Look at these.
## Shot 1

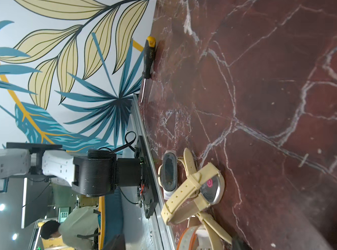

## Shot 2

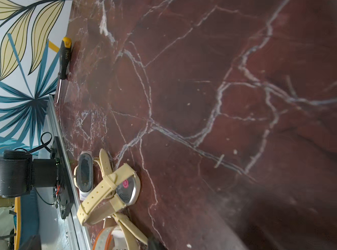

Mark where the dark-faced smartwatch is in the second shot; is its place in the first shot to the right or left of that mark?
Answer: right
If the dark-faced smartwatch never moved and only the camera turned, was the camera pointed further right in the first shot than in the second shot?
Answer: no
